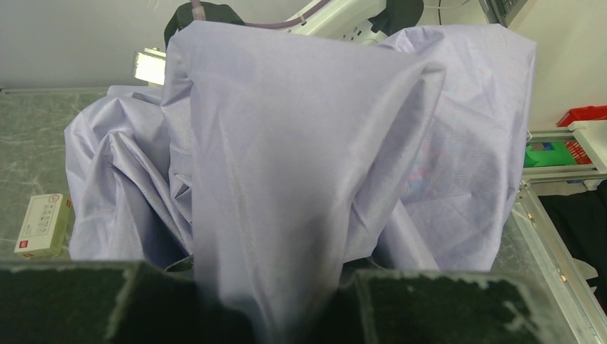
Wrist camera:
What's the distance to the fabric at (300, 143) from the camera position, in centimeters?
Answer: about 6.3 cm
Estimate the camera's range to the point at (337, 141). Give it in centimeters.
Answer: about 6.3 cm
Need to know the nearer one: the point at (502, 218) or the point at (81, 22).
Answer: the point at (502, 218)
